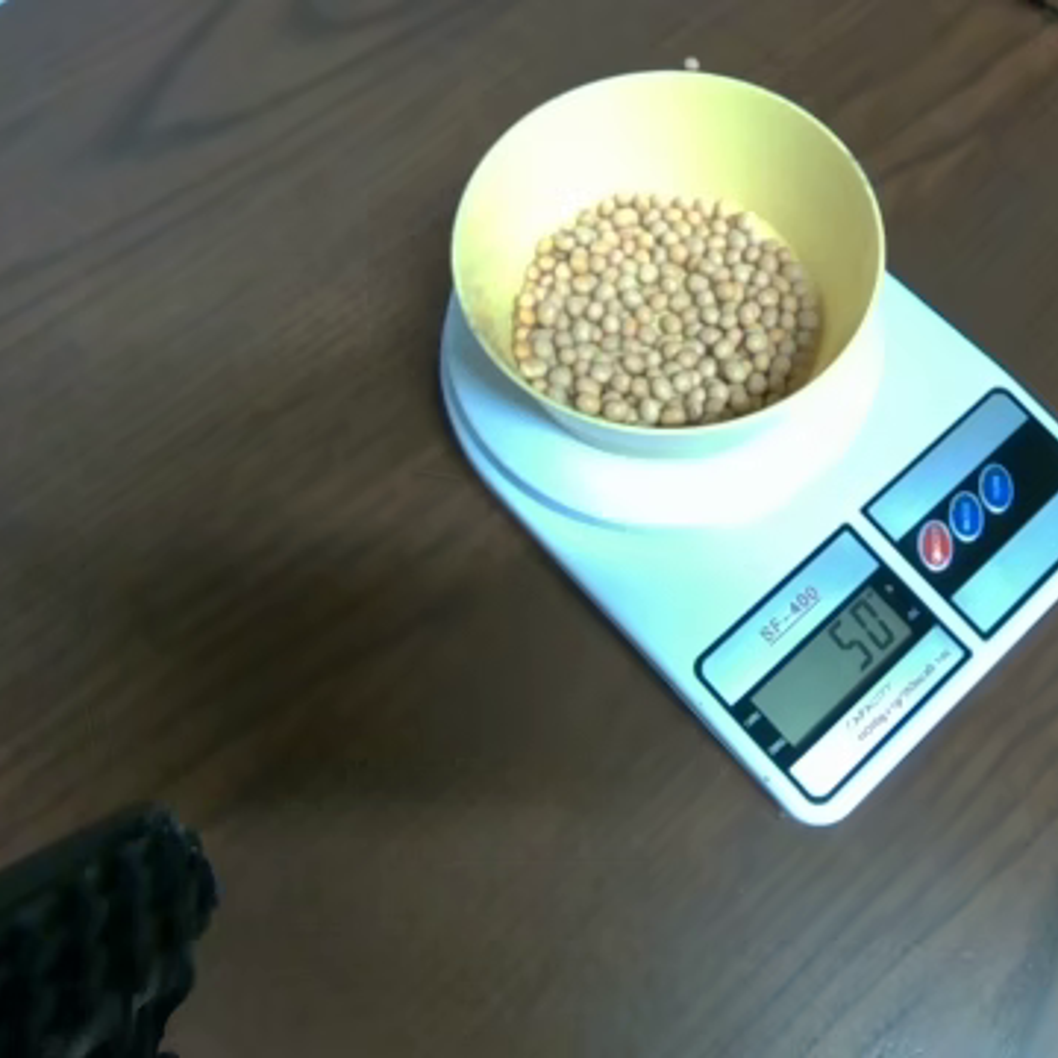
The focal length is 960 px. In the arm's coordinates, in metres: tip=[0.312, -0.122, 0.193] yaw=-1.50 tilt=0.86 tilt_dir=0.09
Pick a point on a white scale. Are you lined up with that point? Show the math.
White scale: pixel (821, 568)
Spot straight below the gripper: (663, 914)
Gap right in the picture ≈ 0.048 m
Gap up in the picture ≈ 0.099 m
Picture right, in the arm's axes = (cos(yaw), sin(yaw)) = (cos(-1.50), sin(-1.50)) = (0.071, -0.997)
Picture up, in the arm's axes = (-sin(yaw), cos(yaw)) = (0.997, 0.071)
Move = gap right × picture right + gap up × picture up = 0.048 × (0.071, -0.997) + 0.099 × (0.997, 0.071) = (0.102, -0.041) m
New position = tip + move = (0.312, -0.122) + (0.102, -0.041) = (0.414, -0.163) m
Length of the move = √(0.102² + (-0.041)²) = 0.110 m
Lined up (within 0.02 m)? 0.110 ≥ 0.02, so no
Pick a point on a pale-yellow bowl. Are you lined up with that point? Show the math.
Pale-yellow bowl: pixel (665, 133)
Spot straight below the gripper: (663, 914)
Gap right in the picture ≈ 0.001 m
Gap up in the picture ≈ 0.224 m
Picture right, in the arm's axes = (cos(yaw), sin(yaw)) = (cos(-1.50), sin(-1.50)) = (0.071, -0.997)
Picture up, in the arm's axes = (-sin(yaw), cos(yaw)) = (0.997, 0.071)
Move = gap right × picture right + gap up × picture up = 0.001 × (0.071, -0.997) + 0.224 × (0.997, 0.071) = (0.223, 0.015) m
New position = tip + move = (0.312, -0.122) + (0.223, 0.015) = (0.535, -0.107) m
Length of the move = √(0.223² + 0.015²) = 0.224 m
Lined up (within 0.02 m)? 0.224 ≥ 0.02, so no
